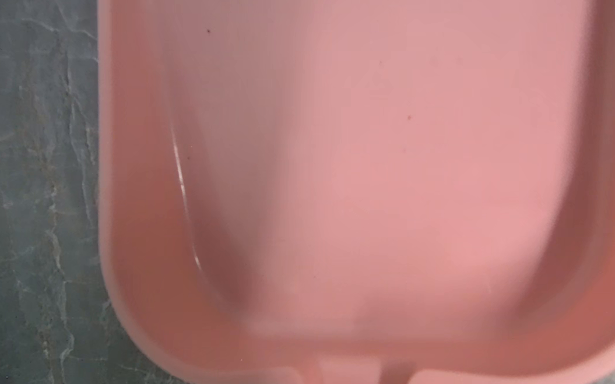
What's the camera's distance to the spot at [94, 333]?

about 15.8 cm

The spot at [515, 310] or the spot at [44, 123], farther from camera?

the spot at [44, 123]

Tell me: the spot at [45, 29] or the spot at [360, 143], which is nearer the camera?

the spot at [360, 143]

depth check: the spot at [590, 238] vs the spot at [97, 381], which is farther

the spot at [97, 381]

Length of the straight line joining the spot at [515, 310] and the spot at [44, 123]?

about 17.1 cm

